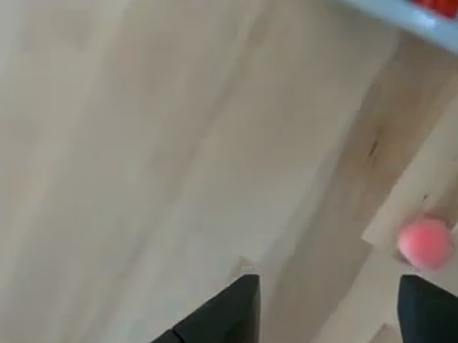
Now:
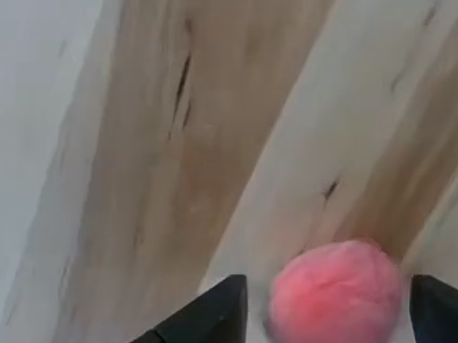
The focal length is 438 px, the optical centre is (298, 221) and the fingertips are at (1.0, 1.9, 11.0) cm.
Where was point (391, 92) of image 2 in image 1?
[453, 161]
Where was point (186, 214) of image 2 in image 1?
[364, 200]
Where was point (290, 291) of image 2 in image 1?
[408, 236]
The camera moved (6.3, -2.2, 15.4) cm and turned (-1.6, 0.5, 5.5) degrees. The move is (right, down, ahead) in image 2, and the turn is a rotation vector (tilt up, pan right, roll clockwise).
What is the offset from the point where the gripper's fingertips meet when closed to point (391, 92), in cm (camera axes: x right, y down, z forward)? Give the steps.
In image 1: (453, 161)
Lens distortion: small
Without the rotation = (453, 161) rotated by (1.6, -0.5, -5.5) degrees = (442, 134)
Shift in x = 442 - 391 = 51 px
Pixels from centre = 442 - 298 = 144 px
Depth = (focal length * move right - pixels from centre * move ahead) / shift = (438 * 6.3 - 144 * 15.4) / 51 = (2759.4 - 2217.6) / 51 = 541.8 / 51 = 10.6 cm
Right of the camera = (x - centre x) * depth / focal length = (391 - 298) * 10.6 / 438 = 2.3 cm
Down from the camera = (y - centre y) * depth / focal length = (92 - 221) * 10.6 / 438 = -3.1 cm
From the fingertips = (right, down, depth) - fingertips = (2.3, -3.1, 10.6) - (1.0, 1.9, 11.0) = (1.3, -5.0, -0.4) cm
Between the fingers? no
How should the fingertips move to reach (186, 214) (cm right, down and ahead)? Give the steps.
In image 1: (364, 200)
Lens distortion: small
Without the rotation = (364, 200) rotated by (1.6, -0.5, -5.5) degrees = (357, 182)
Shift in x = 357 - 186 = 171 px
Pixels from centre = 357 - 298 = 59 px
Depth = (focal length * move right - pixels from centre * move ahead) / shift = (438 * 6.3 - 59 * 15.4) / 171 = (2759.4 - 908.6) / 171 = 1850.8 / 171 = 10.8 cm
Right of the camera = (x - centre x) * depth / focal length = (186 - 298) * 10.8 / 438 = -2.8 cm
Down from the camera = (y - centre y) * depth / focal length = (214 - 221) * 10.8 / 438 = -0.2 cm
From the fingertips = (right, down, depth) - fingertips = (-2.8, -0.2, 10.8) - (1.0, 1.9, 11.0) = (-3.8, -2.1, -0.2) cm
Between the fingers? no
